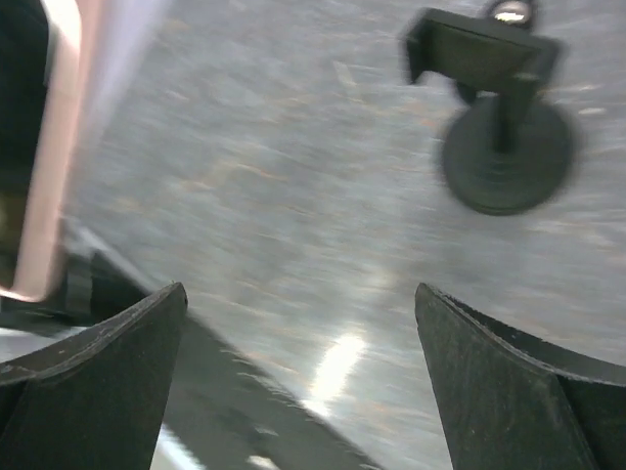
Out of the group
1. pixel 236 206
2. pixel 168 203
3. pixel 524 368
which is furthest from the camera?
pixel 168 203

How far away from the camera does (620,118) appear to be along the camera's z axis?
328 mm

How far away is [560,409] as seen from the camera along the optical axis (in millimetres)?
66

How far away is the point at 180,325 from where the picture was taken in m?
0.14

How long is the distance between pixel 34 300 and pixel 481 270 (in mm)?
407

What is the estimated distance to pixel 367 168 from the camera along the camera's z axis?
0.41 metres

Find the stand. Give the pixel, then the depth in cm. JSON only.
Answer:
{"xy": [502, 144], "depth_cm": 33.2}

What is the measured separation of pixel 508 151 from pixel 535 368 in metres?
0.30

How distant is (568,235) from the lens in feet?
1.06

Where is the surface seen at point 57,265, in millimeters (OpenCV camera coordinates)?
(-254, 31, 390)

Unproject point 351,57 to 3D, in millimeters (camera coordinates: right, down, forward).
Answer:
(43, -198, 447)

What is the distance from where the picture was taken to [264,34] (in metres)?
0.51

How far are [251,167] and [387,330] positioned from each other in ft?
0.79

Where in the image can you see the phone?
(52, 144)

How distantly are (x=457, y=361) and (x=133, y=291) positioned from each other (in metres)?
0.45

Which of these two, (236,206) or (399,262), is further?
(236,206)

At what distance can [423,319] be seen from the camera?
0.14 metres

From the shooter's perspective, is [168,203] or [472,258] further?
[168,203]

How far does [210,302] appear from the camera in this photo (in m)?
0.44
